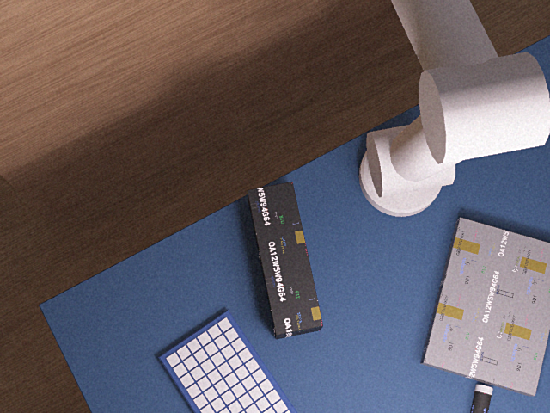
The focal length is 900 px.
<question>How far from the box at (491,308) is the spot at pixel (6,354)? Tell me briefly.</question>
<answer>Straight line: 4.3 ft.</answer>
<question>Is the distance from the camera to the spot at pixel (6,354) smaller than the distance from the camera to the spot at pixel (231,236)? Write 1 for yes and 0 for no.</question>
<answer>0</answer>
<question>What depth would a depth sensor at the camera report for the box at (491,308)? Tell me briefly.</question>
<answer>Depth: 4.6 ft.</answer>
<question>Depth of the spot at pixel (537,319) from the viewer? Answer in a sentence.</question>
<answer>I'd say 4.6 ft.</answer>
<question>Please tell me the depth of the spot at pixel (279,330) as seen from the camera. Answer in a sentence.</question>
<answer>I'd estimate 4.4 ft.</answer>
